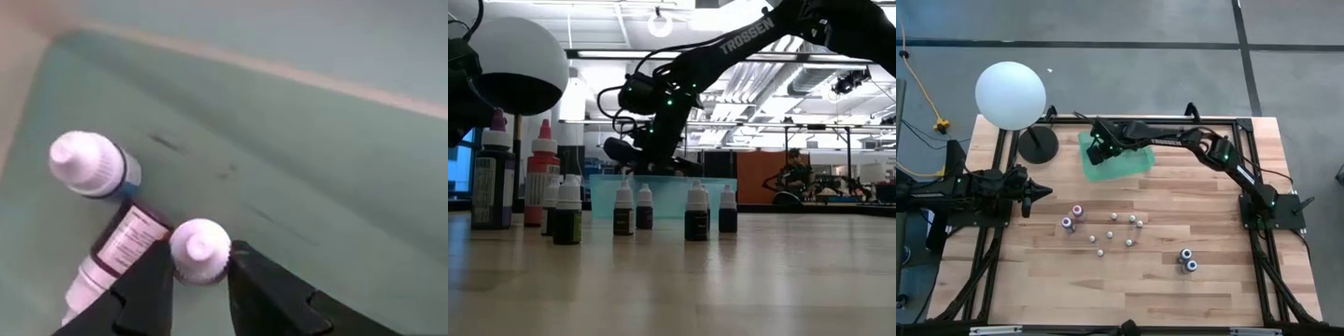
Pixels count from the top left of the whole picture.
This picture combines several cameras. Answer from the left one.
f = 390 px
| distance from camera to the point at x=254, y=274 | 8 cm |
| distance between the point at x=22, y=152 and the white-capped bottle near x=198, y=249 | 9 cm |
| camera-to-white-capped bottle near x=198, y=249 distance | 9 cm |
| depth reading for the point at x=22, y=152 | 14 cm |
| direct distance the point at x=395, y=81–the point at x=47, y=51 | 13 cm |
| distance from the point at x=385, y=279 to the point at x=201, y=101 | 9 cm |
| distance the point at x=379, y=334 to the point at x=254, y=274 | 3 cm |
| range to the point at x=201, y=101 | 14 cm |
